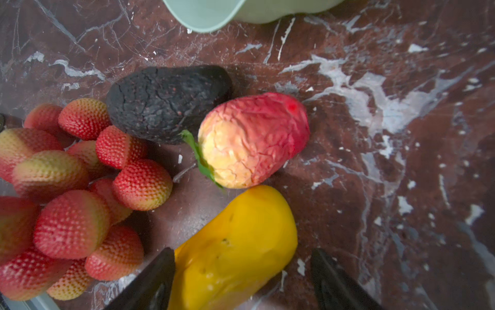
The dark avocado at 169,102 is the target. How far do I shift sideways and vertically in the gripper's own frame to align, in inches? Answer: 1.7in left and 2.6in up
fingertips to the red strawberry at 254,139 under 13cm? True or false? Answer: true
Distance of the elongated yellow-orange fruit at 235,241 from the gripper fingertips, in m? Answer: 0.011m
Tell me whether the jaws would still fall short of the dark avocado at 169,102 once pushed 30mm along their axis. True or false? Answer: true
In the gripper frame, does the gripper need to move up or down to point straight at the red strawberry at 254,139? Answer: up
